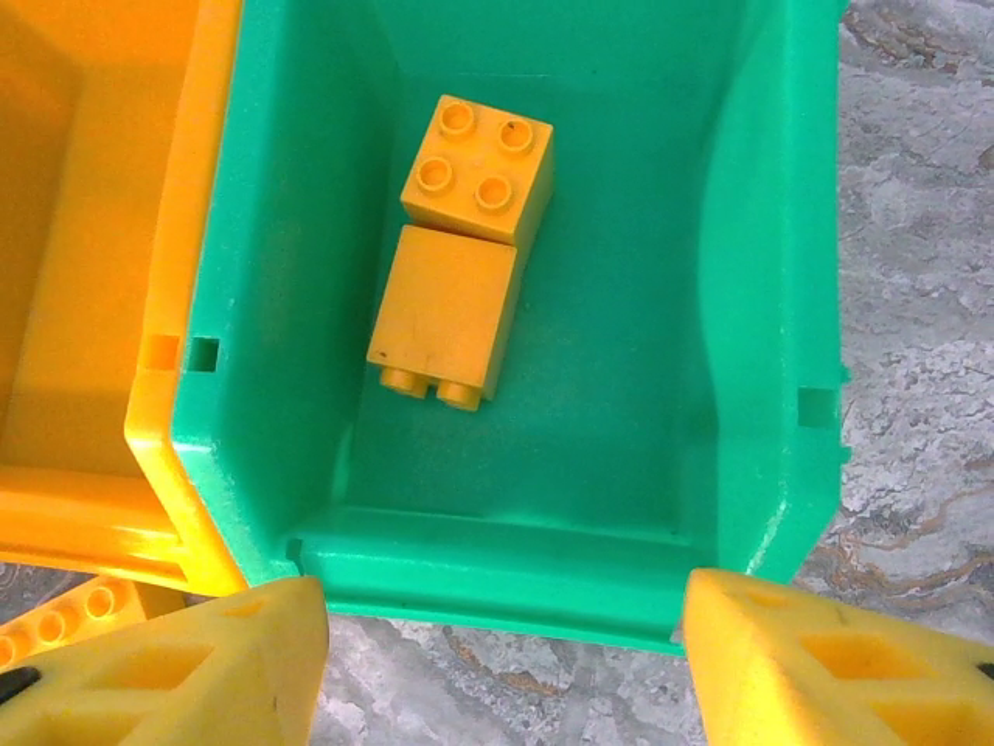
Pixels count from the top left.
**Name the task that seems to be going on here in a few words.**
Sorting toy blocks into bins

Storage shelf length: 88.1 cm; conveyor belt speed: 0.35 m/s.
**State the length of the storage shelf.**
88.1 cm

**Is the green bin located at (514,560) within 5 centimeters of the gripper's line of approach? Answer yes or no.**
yes

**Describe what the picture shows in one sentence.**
A gripper with yellow fingers is held near a green plastic bin containing two yellow-orange toy building blocks, beside an orange bin on a grey marbled surface.

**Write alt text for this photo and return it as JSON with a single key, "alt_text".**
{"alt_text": "View from above of two yellow-orange toy blocks in a green plastic bin, with an orange bin to the left and yellow gripper fingers in the foreground."}

